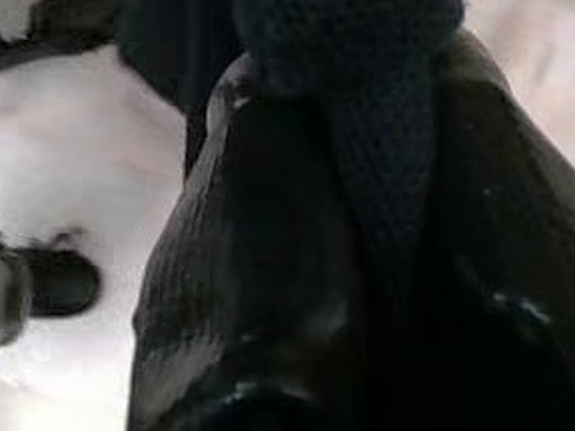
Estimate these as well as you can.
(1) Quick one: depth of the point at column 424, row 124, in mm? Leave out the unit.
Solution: 64
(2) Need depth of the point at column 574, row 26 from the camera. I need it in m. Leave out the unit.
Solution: 0.896
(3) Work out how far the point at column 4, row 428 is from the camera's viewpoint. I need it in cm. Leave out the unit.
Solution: 77.7
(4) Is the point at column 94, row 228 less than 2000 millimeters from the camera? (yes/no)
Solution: yes
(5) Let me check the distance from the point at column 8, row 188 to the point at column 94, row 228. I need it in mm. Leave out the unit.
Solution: 93
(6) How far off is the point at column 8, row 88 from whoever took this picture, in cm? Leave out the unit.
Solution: 78.0
